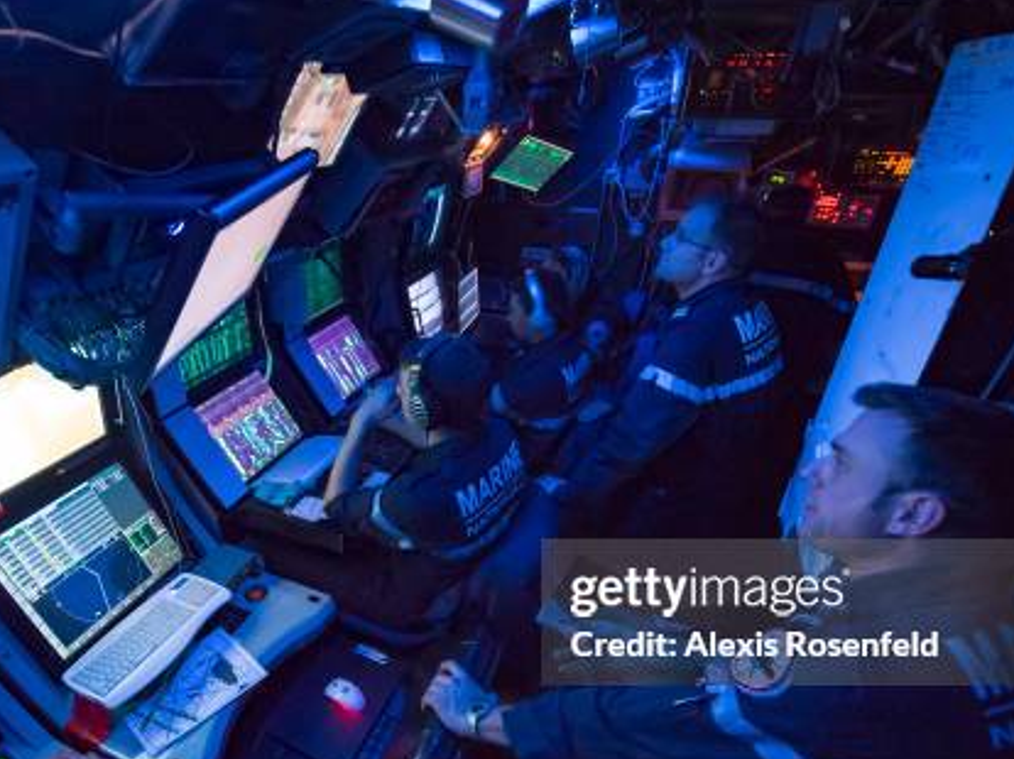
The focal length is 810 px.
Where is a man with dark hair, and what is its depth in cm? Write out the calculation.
Position in the image: (689, 400)
Edges: (652, 534), (740, 206)
Apparent size = sqrt((740 - 652)^2 + (534 - 206)^2) = 340 px
True size ≈ 93.1 cm
Distance from the camera = focal length * true size / apparent size = 810 * 93.1 / 340 = 221.8 cm
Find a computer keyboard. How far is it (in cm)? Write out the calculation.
Position in the image: (145, 640)
Edges: (82, 694), (216, 583)
Apparent size = sqrt((216 - 82)^2 + (694 - 583)^2) = 174 px
True size ≈ 33.5 cm
Distance from the camera = focal length * true size / apparent size = 810 * 33.5 / 174 = 155.9 cm
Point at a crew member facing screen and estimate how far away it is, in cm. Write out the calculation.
Position in the image: (427, 486)
Edges: (375, 618), (473, 346)
Apparent size = sqrt((473 - 375)^2 + (618 - 346)^2) = 289 px
True size ≈ 67.1 cm
Distance from the camera = focal length * true size / apparent size = 810 * 67.1 / 289 = 188.1 cm
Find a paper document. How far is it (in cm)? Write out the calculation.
Position in the image: (194, 691)
Edges: (138, 738), (248, 652)
Apparent size = sqrt((248 - 138)^2 + (738 - 652)^2) = 140 px
True size ≈ 27.1 cm
Distance from the camera = focal length * true size / apparent size = 810 * 27.1 / 140 = 156.8 cm
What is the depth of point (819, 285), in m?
2.623
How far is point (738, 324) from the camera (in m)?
2.119
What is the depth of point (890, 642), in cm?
117.6
